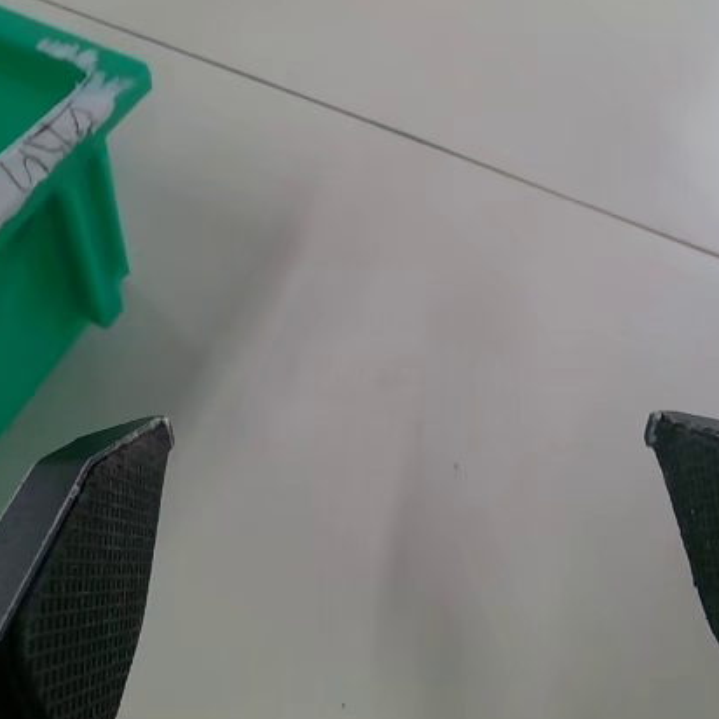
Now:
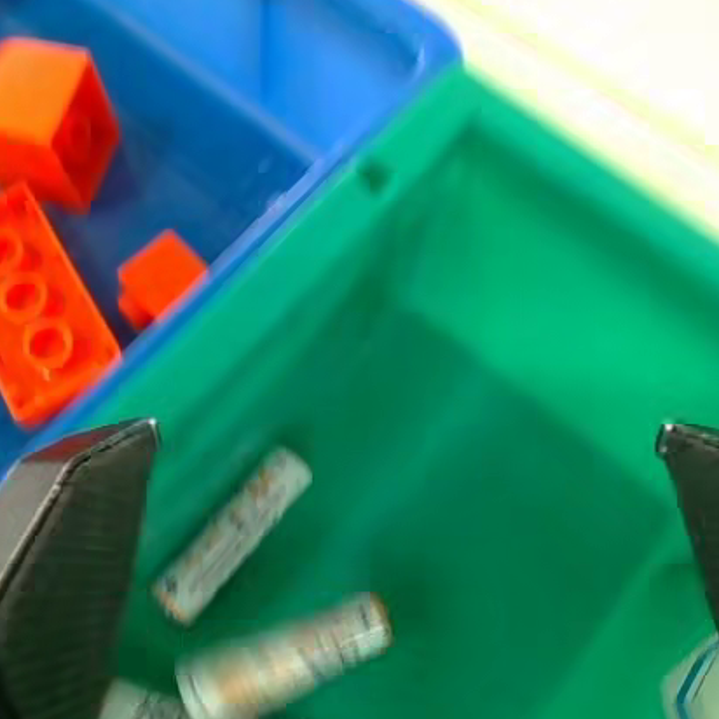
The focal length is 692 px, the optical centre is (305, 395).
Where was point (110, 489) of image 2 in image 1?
on the gripper
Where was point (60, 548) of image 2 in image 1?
on the gripper
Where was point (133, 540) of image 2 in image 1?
on the gripper
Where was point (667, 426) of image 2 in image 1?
on the gripper
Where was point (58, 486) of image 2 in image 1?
on the gripper
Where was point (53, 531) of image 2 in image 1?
on the gripper
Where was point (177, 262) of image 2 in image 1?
out of view
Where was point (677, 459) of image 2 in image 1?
on the gripper
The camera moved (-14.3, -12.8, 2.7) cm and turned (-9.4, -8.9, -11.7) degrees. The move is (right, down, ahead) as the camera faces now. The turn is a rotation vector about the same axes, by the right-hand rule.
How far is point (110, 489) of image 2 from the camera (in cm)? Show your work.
Same point in image 1: it moves with the camera, so can't triangulate
Depth by eye ≈ 8.3 cm
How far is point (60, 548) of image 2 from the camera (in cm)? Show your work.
Same point in image 1: it moves with the camera, so can't triangulate
Depth by eye ≈ 6.8 cm
